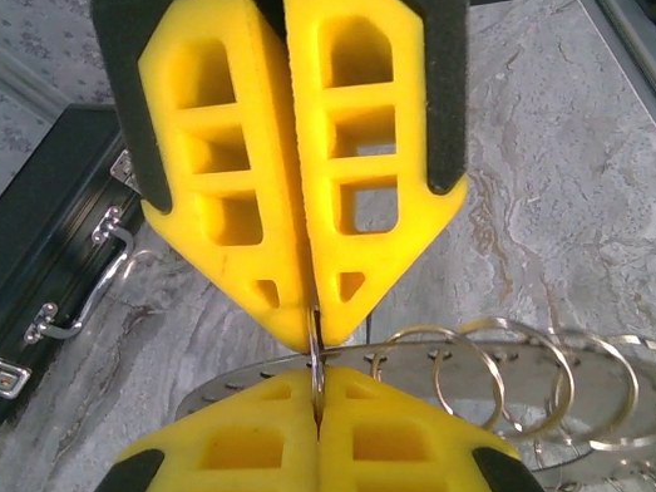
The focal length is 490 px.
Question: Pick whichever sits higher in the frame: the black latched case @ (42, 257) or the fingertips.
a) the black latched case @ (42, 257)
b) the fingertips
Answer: a) the black latched case @ (42, 257)

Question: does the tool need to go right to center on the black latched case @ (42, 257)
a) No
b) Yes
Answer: a) No

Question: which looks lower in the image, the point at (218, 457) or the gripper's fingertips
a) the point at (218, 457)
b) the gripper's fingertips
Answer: a) the point at (218, 457)

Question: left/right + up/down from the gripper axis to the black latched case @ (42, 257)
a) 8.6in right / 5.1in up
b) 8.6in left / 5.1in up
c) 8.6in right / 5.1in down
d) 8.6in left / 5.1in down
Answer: d) 8.6in left / 5.1in down

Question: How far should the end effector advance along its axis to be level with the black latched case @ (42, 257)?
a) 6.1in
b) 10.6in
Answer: b) 10.6in

